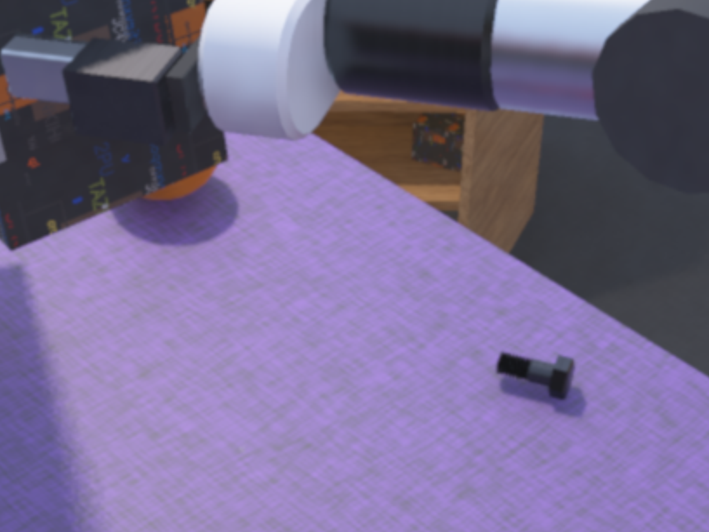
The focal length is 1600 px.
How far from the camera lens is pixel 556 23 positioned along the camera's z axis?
0.494 meters

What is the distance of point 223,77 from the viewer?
501 millimetres

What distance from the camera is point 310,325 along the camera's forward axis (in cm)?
81.7

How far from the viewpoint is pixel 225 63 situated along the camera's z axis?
49.9cm

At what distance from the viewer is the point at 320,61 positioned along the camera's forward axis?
0.522 metres

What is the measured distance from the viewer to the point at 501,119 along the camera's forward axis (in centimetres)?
220.0

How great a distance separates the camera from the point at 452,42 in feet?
1.652

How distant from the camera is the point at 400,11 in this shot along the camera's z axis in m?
0.508
